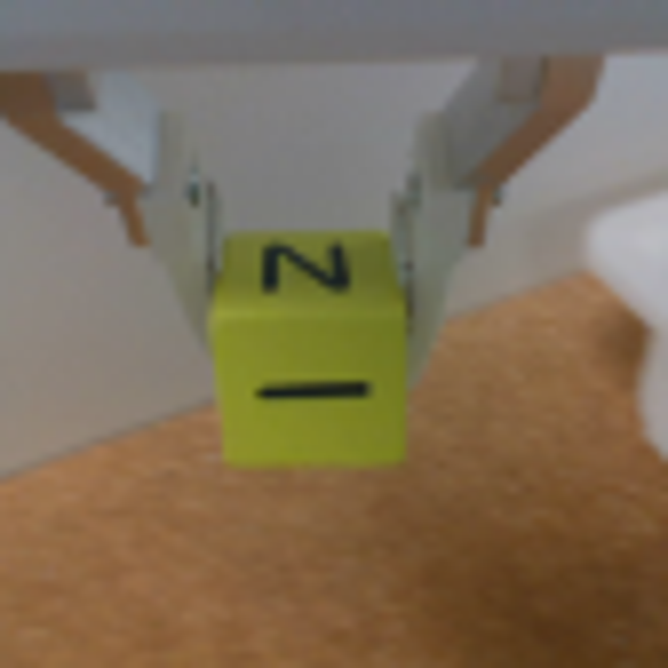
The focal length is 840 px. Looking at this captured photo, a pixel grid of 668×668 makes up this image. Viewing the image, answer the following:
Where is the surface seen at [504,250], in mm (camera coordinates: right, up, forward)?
(94, 49, 482)

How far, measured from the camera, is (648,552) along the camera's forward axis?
38.7 cm

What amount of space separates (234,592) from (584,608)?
0.507 ft

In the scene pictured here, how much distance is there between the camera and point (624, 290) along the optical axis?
38.1cm

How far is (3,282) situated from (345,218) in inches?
6.60

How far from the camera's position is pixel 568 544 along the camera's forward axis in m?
0.39

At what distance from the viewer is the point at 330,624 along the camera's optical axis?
0.37 metres

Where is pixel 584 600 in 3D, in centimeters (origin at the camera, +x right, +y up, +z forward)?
(10.7, -11.7, 37.1)

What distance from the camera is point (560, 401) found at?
1.465 feet

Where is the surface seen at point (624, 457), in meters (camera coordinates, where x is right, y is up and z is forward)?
(0.142, -0.061, 0.423)

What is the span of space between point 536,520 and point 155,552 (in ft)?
0.59

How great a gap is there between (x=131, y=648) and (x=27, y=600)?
0.06m

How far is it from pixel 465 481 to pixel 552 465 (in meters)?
0.05

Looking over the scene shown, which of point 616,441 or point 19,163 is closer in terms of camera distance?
point 19,163

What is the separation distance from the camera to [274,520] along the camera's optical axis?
40.1 cm

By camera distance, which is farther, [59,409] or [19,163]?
[59,409]

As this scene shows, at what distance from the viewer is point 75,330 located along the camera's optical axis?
0.40 meters

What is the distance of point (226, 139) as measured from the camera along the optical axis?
1.264ft

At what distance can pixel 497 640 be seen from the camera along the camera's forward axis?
0.36 m

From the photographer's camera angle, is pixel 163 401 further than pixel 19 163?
Yes

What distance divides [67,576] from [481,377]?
231 millimetres
